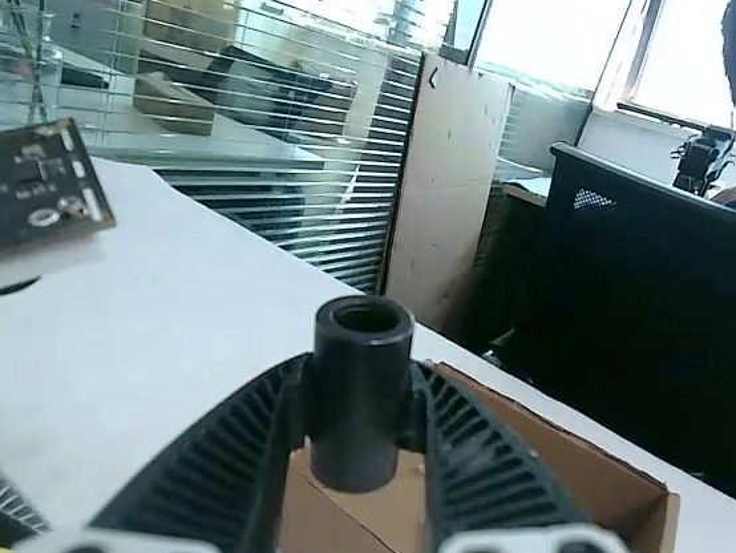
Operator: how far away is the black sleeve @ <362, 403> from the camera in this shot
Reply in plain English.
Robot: 119mm, roughly.
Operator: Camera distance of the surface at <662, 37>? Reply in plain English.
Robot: Estimated at 2213mm.
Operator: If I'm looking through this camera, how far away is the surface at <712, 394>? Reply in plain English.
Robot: 616mm.
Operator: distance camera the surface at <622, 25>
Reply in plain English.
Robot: Approximately 2148mm.
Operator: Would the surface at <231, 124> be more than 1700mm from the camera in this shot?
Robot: no
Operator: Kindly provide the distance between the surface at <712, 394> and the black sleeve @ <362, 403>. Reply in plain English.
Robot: It comes to 618mm.
